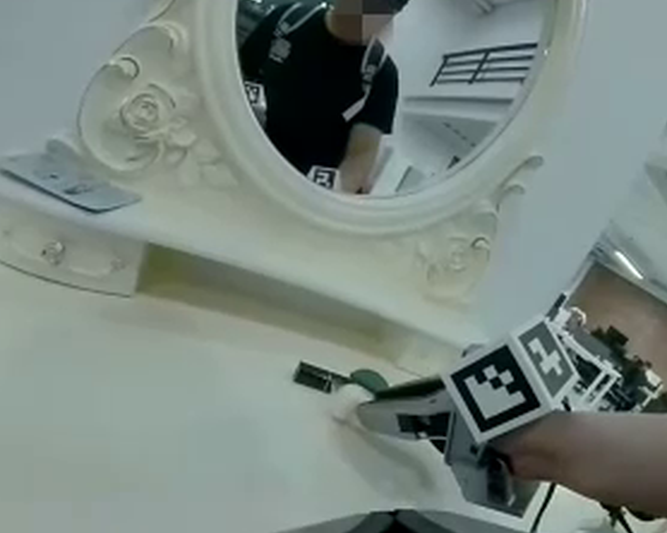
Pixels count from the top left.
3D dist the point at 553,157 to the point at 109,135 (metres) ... 0.68
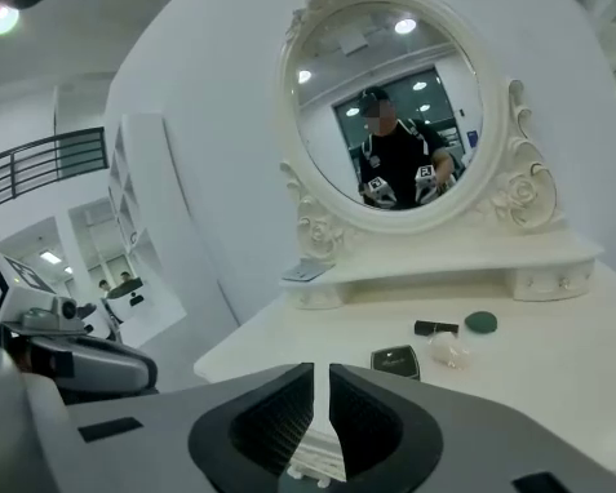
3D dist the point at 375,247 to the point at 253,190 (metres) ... 0.49
